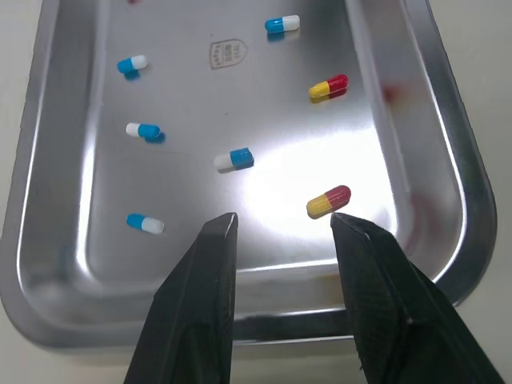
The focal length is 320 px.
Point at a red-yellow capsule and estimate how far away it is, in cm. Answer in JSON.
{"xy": [328, 202], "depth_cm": 14.1}
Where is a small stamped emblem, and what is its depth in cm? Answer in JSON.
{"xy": [226, 54], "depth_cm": 18.5}
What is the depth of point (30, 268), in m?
0.145
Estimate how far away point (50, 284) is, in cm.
14.7
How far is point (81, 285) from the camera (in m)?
0.154
